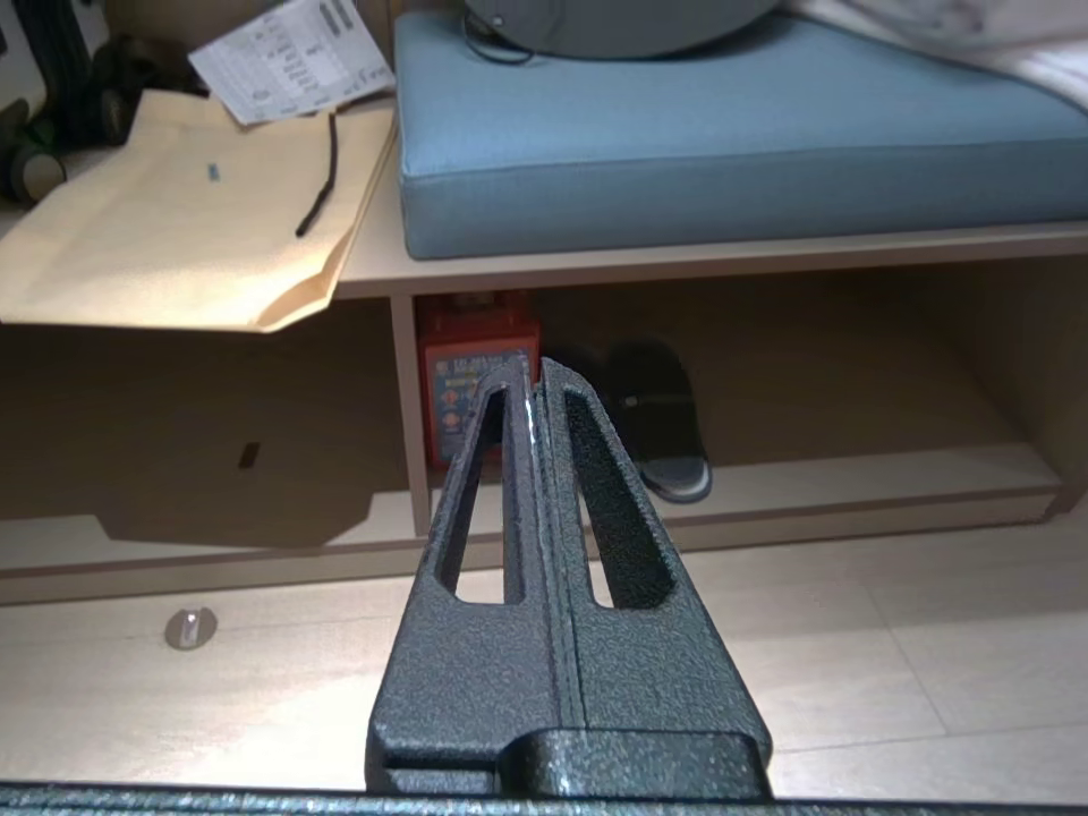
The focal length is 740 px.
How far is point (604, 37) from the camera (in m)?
0.722
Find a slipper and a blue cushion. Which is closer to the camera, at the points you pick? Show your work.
Slipper: pixel (653, 400), depth ~ 97.9 cm
Blue cushion: pixel (799, 134), depth ~ 62.3 cm
Compare the depths: 62.3 < 97.9
Closer: blue cushion
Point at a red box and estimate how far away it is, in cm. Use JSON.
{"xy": [477, 326], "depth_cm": 84.2}
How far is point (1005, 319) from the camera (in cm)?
97.2
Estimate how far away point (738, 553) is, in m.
0.929
